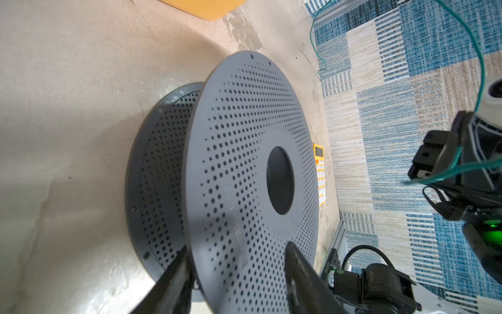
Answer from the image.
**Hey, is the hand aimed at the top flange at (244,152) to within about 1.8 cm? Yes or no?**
No

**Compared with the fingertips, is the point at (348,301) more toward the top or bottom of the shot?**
Bottom

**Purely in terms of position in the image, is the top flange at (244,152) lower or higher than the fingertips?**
Higher

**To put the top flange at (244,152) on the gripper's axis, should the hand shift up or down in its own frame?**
Up

